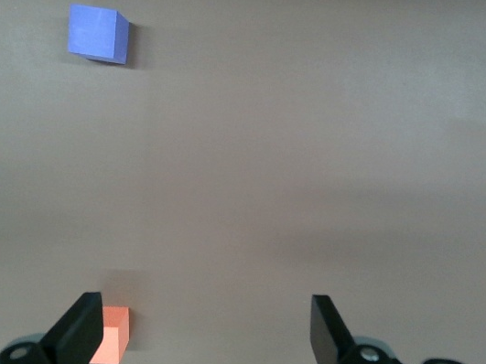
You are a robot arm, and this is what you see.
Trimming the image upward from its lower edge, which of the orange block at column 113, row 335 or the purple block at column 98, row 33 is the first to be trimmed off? The orange block
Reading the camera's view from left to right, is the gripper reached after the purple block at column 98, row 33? Yes
